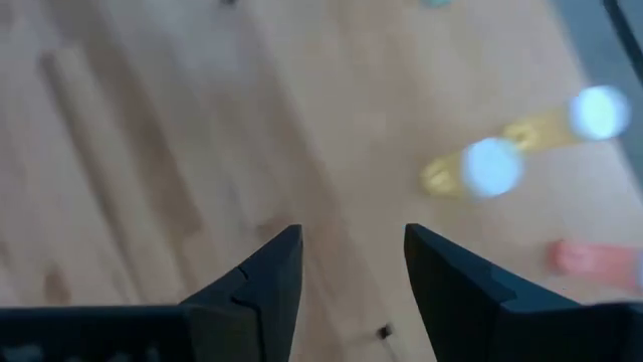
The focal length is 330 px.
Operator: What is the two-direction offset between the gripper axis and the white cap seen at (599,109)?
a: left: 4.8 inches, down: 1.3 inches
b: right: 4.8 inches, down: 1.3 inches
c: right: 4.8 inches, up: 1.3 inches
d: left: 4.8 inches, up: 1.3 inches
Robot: c
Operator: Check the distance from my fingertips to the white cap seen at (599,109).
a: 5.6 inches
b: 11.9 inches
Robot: a
